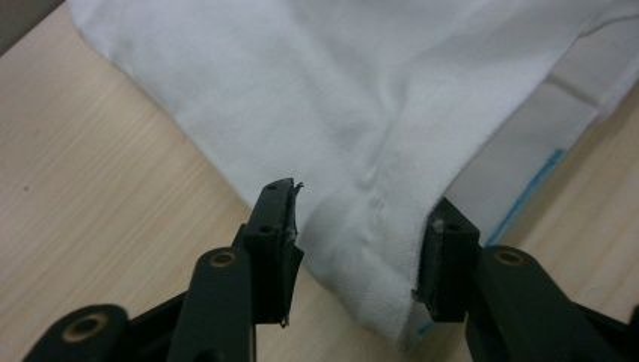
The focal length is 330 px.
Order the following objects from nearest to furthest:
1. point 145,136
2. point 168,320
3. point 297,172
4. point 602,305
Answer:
point 168,320
point 602,305
point 297,172
point 145,136

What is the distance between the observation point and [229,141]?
0.176 metres

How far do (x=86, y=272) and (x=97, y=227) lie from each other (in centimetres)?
2.6

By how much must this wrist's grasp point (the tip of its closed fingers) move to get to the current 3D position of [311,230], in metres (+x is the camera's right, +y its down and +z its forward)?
(-0.013, 0.011, 0.011)

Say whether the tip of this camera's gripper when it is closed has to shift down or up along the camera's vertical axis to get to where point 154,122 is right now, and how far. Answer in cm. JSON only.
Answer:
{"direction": "up", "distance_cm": 4.6}

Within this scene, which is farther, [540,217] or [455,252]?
[540,217]

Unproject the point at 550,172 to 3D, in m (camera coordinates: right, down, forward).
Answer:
(0.087, -0.003, 0.123)

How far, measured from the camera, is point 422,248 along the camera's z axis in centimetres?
8.0

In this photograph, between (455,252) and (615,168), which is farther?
(615,168)

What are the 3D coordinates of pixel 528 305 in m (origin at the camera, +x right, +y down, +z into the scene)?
(0.036, 0.021, 0.056)

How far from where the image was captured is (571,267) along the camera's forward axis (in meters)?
0.106

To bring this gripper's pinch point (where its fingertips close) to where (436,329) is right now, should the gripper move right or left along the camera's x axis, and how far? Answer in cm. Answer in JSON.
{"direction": "right", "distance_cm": 2.7}

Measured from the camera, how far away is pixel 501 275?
6.3cm

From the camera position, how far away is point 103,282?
0.544 feet

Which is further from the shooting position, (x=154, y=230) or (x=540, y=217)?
(x=154, y=230)

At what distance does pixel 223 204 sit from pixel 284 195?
8.3cm

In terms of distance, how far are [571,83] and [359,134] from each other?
89 mm

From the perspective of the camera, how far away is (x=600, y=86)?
0.426ft

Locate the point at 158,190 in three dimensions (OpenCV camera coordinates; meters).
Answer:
(-0.091, 0.005, 0.184)

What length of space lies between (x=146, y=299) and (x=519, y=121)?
18.3 centimetres

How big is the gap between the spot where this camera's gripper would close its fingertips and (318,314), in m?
0.046

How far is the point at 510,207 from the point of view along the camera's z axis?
12.1 cm

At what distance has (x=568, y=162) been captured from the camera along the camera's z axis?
0.401 feet

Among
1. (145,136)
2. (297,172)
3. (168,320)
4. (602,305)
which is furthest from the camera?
(145,136)

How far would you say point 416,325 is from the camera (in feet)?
0.329

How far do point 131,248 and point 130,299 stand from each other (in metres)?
0.027
